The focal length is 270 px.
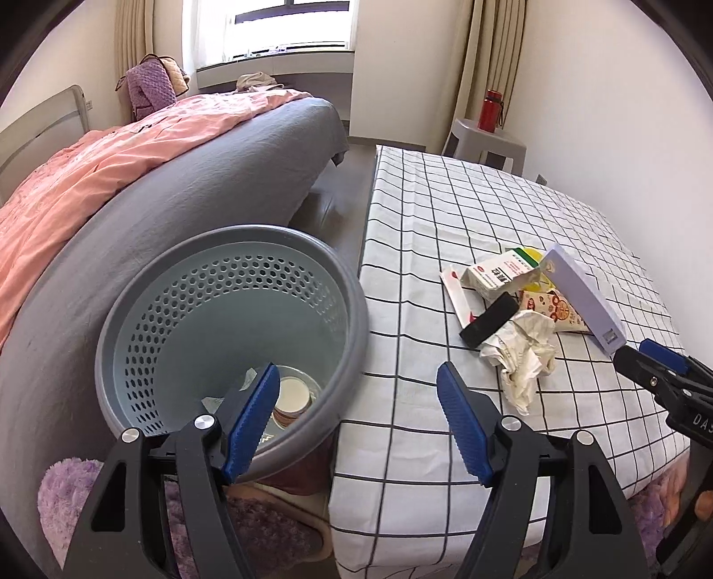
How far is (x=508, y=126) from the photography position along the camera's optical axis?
130.9 centimetres

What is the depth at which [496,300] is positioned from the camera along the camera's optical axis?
214mm

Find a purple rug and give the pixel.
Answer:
(67, 490)

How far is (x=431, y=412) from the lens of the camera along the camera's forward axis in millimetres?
188

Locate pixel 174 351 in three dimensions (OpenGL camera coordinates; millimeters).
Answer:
(-235, -61, -291)

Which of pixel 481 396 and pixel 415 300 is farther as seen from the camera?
pixel 415 300

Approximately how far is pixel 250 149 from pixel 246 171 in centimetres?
7.1

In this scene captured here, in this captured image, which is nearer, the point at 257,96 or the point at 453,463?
the point at 453,463

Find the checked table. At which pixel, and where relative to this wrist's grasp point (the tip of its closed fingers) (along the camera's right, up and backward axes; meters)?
[446, 214], offset (0.129, 0.165, -0.241)

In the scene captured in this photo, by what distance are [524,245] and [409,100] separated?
5.732 feet

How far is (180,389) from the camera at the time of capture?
0.295 m

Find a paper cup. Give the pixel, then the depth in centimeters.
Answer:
[292,394], 34.9 centimeters

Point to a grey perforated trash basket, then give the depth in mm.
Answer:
(134, 321), 226 mm

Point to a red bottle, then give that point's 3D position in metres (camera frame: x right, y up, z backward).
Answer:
(490, 112), at (0.523, 0.755, -0.788)

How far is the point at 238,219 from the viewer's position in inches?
18.47

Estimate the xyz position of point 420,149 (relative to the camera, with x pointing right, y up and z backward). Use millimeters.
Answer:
(461, 1137, -1753)

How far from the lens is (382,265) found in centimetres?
27.9

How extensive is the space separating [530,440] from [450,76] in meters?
1.938

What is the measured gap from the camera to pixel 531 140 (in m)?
1.067

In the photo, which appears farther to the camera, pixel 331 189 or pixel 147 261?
pixel 331 189

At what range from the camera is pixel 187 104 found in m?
0.758

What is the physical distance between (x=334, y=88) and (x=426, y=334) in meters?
2.375
